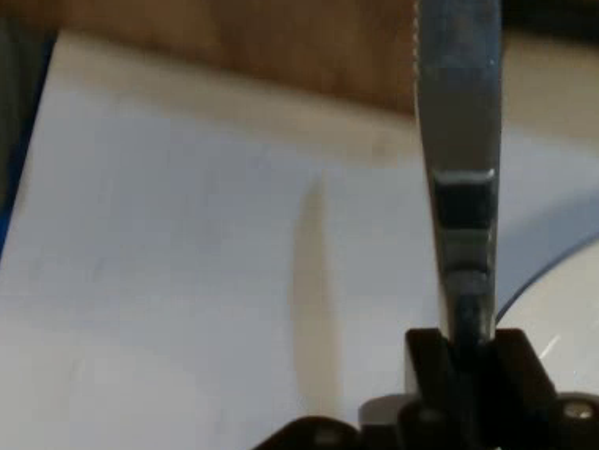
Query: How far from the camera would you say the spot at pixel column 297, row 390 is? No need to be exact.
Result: 38 cm.
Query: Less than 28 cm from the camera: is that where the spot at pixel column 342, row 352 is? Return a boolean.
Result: False
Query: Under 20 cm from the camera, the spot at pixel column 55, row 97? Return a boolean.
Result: False
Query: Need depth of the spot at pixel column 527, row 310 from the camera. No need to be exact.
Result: 35 cm.
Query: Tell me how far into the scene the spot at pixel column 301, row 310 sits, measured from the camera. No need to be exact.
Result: 39 cm.
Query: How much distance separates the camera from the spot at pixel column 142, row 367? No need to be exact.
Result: 39 cm.
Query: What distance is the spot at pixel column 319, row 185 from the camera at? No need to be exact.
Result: 40 cm.
